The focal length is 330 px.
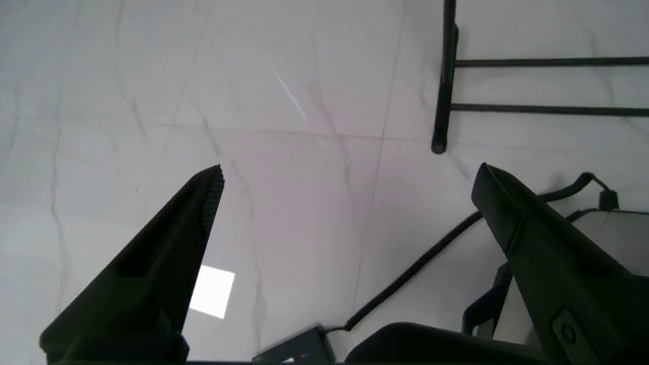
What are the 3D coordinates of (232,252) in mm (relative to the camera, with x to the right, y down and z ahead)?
(-270, 207, 991)

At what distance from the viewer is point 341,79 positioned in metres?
1.05

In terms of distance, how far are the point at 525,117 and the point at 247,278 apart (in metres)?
0.88

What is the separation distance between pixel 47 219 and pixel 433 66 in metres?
1.48

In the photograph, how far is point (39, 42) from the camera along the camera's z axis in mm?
1541

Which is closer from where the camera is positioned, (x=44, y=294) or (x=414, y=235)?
(x=414, y=235)

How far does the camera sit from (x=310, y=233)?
0.94 metres

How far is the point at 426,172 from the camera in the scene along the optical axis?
89.8 centimetres

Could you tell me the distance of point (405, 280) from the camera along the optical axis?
841mm

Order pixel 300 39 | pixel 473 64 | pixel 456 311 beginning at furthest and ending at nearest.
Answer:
pixel 300 39, pixel 473 64, pixel 456 311

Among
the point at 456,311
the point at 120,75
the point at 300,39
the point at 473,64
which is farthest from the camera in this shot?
the point at 120,75

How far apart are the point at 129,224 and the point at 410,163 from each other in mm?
947

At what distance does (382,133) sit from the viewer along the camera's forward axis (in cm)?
96.2

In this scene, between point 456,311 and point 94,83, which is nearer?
point 456,311

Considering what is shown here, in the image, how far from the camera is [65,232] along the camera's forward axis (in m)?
1.20

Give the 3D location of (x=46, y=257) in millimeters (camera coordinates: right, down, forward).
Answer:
(-1017, 267, 1196)

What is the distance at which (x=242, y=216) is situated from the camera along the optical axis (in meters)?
1.01

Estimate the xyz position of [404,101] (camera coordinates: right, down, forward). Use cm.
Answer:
(24.1, -24.4, 96.9)

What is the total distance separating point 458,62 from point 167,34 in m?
1.12

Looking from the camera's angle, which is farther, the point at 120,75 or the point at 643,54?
the point at 120,75

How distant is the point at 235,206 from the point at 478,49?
0.86 m

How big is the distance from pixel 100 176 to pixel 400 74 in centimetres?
112.1

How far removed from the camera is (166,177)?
1126 mm
